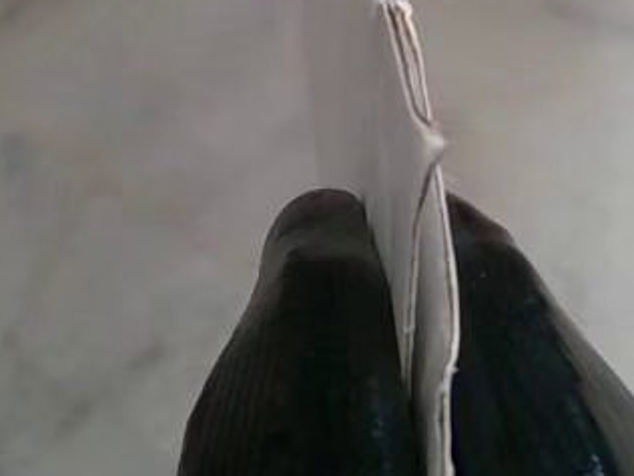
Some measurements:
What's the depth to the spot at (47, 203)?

Depth: 71.2 cm.

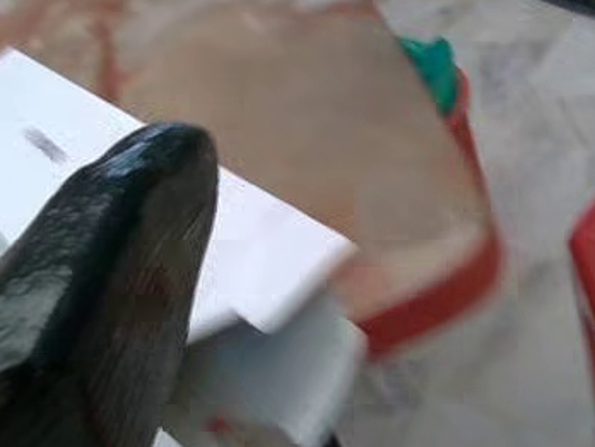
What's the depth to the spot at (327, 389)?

Depth: 15.7 cm.

